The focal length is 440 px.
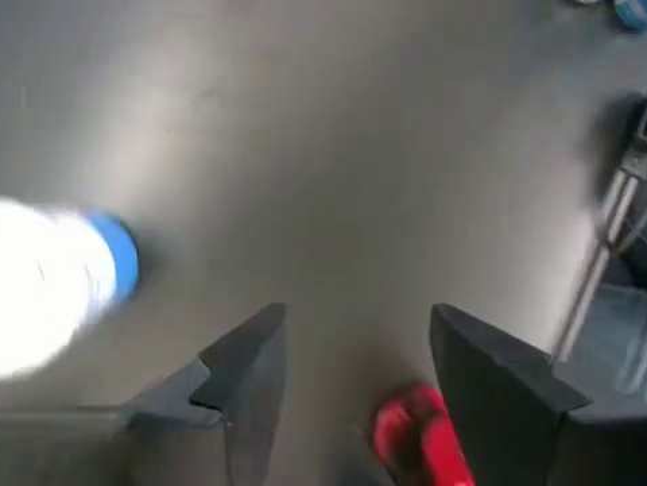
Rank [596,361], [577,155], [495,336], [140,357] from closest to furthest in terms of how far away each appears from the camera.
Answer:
[495,336] → [140,357] → [577,155] → [596,361]

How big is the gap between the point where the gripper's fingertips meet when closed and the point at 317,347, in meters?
0.190

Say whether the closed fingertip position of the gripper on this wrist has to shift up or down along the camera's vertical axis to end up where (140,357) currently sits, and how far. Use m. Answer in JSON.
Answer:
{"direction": "down", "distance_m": 0.051}

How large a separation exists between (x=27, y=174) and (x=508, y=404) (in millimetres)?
277

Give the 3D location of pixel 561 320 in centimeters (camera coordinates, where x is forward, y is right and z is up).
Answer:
(33.1, 18.0, -5.9)

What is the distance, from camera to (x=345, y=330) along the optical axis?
0.970 feet

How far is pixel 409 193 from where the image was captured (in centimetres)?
29.6

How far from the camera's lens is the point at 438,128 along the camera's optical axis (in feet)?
0.972

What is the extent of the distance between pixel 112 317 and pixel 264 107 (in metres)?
0.160

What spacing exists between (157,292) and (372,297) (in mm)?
140

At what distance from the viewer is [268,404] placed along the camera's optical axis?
0.086 metres

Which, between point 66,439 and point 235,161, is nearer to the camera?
point 66,439

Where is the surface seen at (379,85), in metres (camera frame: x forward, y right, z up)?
(0.285, 0.036, 0.102)

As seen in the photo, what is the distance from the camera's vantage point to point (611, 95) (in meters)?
0.320

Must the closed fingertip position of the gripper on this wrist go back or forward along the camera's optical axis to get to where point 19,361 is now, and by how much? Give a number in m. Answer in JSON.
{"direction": "forward", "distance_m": 0.050}

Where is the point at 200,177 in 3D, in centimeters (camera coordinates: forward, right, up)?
(26.8, -7.6, 4.0)

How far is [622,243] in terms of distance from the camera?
335 millimetres

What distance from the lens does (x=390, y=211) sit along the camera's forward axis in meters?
0.295

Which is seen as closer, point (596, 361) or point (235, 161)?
point (235, 161)

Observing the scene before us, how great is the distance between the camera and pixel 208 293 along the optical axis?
275mm

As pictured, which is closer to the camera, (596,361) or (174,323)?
(174,323)

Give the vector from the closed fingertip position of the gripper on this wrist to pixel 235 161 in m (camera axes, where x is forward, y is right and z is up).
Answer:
(0.162, -0.064, 0.071)

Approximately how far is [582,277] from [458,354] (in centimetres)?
29.7

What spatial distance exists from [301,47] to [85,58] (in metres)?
0.127

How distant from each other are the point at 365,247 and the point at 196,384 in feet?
0.771

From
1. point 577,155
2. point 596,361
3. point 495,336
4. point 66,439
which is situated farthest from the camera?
point 596,361

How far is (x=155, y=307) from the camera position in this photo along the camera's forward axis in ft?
0.883
